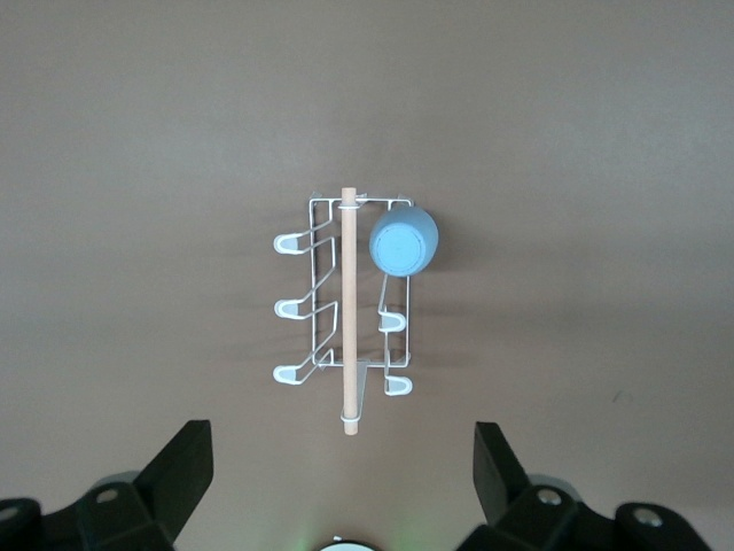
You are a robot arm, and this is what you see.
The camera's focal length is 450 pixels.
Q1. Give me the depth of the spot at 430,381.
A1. roughly 24.6 inches

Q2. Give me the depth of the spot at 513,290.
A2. roughly 23.3 inches

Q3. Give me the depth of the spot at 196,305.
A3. roughly 24.5 inches

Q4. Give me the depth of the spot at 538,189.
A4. roughly 22.3 inches

